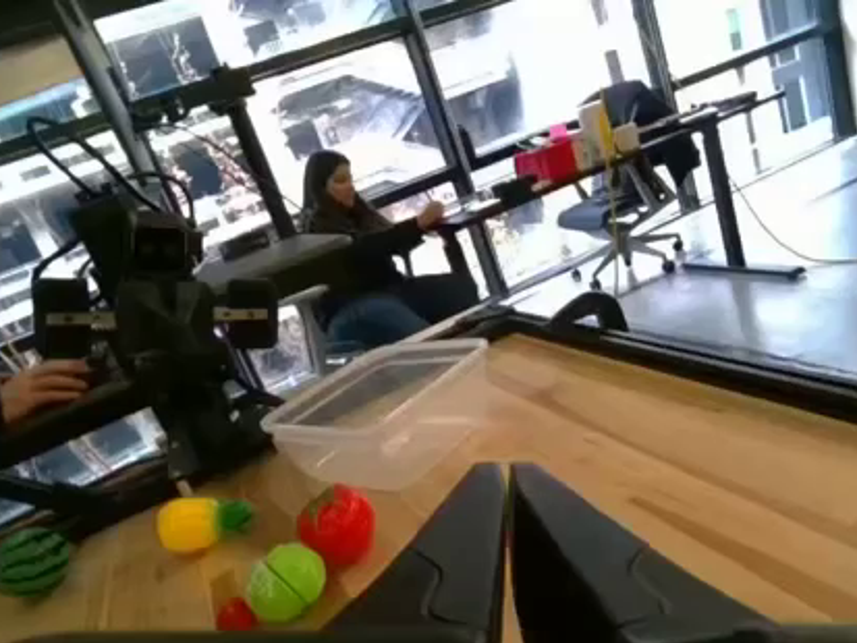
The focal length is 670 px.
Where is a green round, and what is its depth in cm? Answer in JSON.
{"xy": [30, 556], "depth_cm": 58.6}
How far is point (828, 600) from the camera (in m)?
0.306
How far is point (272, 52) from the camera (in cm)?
320.4
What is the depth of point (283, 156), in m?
3.299
